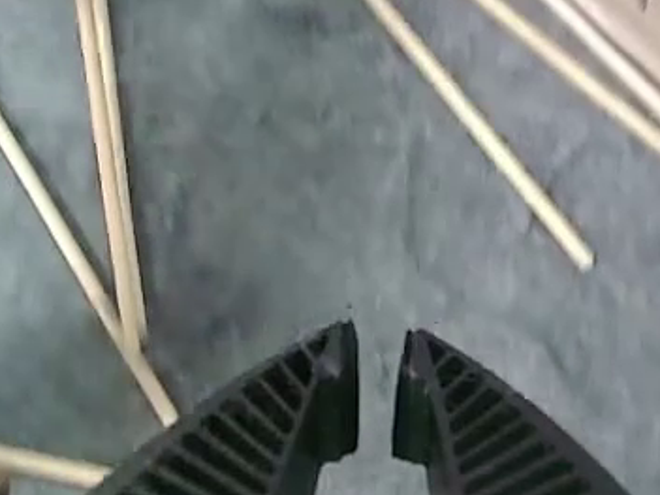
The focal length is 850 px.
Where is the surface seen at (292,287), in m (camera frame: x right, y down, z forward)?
(-0.014, 0.014, 0.318)

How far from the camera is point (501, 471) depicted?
9.9 centimetres

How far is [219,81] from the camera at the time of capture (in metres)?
0.326

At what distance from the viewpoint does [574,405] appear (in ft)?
0.984

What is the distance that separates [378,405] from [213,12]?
16.1 centimetres

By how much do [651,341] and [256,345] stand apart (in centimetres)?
14.2

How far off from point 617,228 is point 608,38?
7.0 centimetres

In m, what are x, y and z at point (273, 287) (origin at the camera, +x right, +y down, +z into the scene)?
(-0.021, 0.014, 0.319)

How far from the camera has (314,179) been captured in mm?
318

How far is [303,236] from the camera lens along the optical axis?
318mm

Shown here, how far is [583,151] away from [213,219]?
0.139 metres

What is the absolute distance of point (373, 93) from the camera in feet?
1.038

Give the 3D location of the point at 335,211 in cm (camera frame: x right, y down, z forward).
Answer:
(0.2, -1.3, 31.7)

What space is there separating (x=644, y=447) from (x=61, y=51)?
262 millimetres

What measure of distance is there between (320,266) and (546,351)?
0.087 metres

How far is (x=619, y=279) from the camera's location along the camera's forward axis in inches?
11.79

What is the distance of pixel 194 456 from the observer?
10.3cm

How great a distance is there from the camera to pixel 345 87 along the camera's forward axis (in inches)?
12.53
